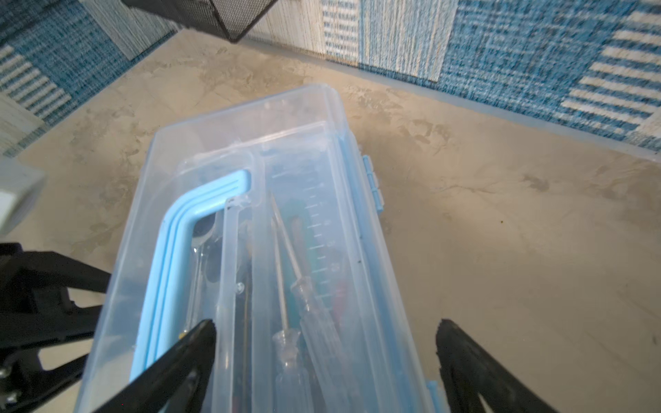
Of pixel (130, 128) and pixel (161, 56), the one sitting further away is pixel (161, 56).
The picture puts pixel (524, 281) at a depth of 20 cm.
Comparing pixel (350, 88) and pixel (411, 145), the more distant object is pixel (350, 88).
